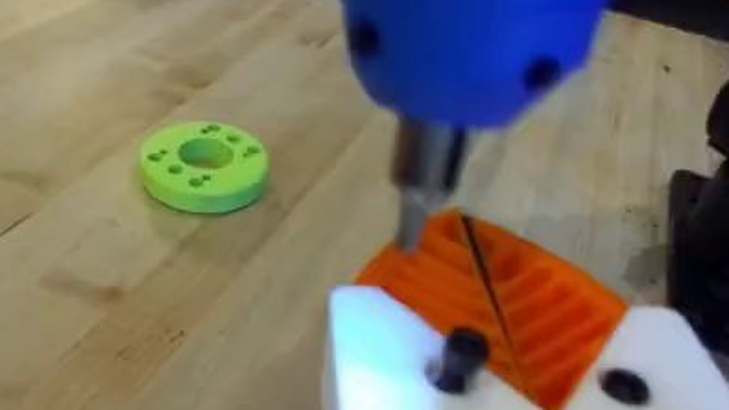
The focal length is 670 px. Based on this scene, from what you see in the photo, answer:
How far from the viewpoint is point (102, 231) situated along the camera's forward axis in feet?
1.324

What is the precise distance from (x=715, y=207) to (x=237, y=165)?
1.023 feet

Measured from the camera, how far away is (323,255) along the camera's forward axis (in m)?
0.427

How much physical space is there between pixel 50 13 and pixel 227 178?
33.1 cm

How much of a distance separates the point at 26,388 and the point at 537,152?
433 mm

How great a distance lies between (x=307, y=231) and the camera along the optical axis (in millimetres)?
442

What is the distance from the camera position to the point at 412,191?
13.7 centimetres

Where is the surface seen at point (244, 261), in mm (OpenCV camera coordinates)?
(-74, 35, 408)

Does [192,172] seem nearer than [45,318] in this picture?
No

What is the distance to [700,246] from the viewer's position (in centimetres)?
46.7

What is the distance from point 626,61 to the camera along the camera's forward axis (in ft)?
2.576

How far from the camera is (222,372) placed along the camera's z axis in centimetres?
34.0

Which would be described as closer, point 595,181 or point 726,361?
point 726,361

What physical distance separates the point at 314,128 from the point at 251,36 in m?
0.174

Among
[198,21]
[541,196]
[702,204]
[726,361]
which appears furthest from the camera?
[198,21]

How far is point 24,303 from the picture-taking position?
34.7 cm

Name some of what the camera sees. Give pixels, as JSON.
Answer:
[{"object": "ribbed orange wedge", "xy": [526, 307]}]

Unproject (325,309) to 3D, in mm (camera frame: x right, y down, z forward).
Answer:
(-23, 61, 389)
